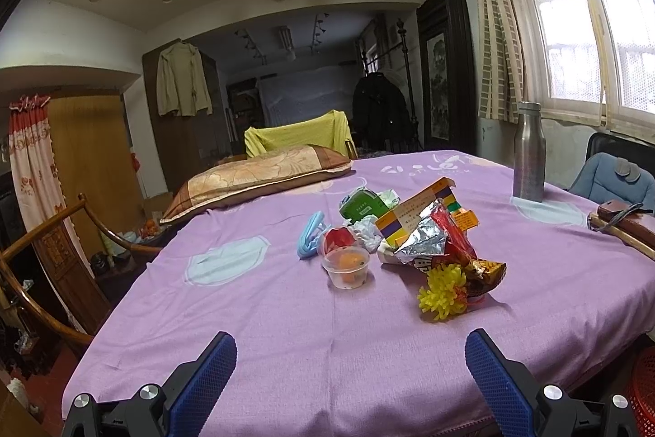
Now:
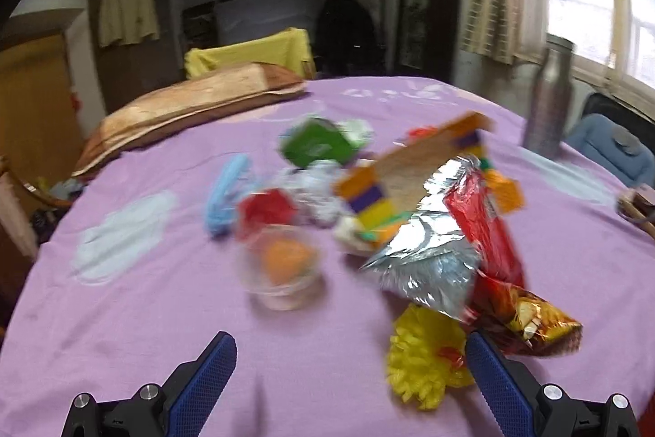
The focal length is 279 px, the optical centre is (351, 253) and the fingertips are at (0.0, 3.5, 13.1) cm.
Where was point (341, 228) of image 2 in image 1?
[380, 247]
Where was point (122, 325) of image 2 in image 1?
[240, 302]
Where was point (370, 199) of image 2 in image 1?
[393, 229]
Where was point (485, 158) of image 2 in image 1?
[456, 201]
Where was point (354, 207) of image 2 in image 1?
[384, 235]
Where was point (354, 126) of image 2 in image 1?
[388, 195]
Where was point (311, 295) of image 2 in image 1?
[364, 282]
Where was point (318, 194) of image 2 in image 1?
[367, 234]
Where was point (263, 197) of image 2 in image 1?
[334, 232]
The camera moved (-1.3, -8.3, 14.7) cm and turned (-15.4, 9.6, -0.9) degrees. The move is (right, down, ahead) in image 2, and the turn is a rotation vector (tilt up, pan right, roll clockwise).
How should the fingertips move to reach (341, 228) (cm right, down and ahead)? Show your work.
Match in image 1: (380, 247)
Lens distortion: small
Corrected for the turn = (380, 247) rotated by (15.4, -9.6, 0.9) degrees = (334, 170)
Disparity in y = 170 - 228 = -58 px
Pixels from centre = 170 - 253 = -83 px
Depth = (focal length * move down - pixels from centre * move ahead) / disparity = (279 * (-8.3) - (-83) * 14.7) / (-58) = (-2315.7 - (-1220.1)) / (-58) = -1095.6 / (-58) = 18.9 cm
Right of the camera = (x - centre x) * depth / focal length = (341 - 351) * 18.9 / 279 = -0.7 cm
Down from the camera = (y - centre y) * depth / focal length = (228 - 253) * 18.9 / 279 = -1.7 cm
Offset = (right, down, depth) - fingertips = (-0.7, -1.7, 18.9) - (0.0, 3.5, 13.1) = (-0.7, -5.2, 5.8) cm
Would the fingertips close on that exact spot? no
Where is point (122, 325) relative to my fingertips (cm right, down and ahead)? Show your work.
Match in image 1: (240, 302)
Lens distortion: too large to triangulate
Depth by eye: about 15.7 cm
Right of the camera: about -17.9 cm
Down from the camera: about 5.6 cm
Offset = (right, down, depth) - fingertips = (-17.9, 5.6, 15.7) - (0.0, 3.5, 13.1) = (-17.9, 2.1, 2.6) cm
Would the fingertips close on that exact spot? no
